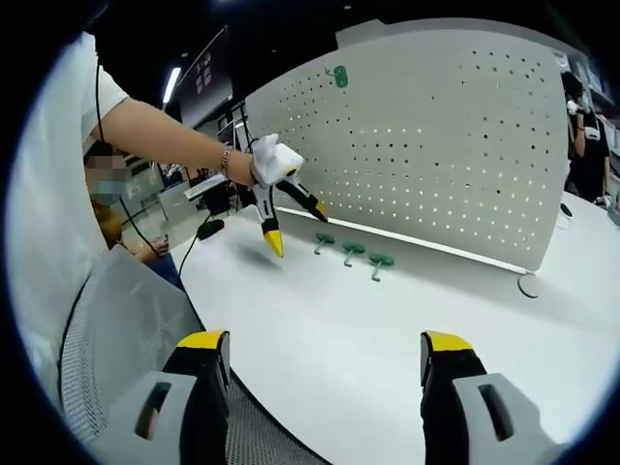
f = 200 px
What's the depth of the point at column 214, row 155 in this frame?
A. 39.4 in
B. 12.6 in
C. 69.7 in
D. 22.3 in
B.
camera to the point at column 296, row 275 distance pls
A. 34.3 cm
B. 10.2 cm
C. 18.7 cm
A.
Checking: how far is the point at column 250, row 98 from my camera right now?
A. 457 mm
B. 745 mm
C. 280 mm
A.
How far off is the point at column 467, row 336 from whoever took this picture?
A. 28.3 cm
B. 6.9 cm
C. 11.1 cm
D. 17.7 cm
D.
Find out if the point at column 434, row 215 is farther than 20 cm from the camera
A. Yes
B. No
A.
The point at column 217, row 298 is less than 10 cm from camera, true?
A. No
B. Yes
A.
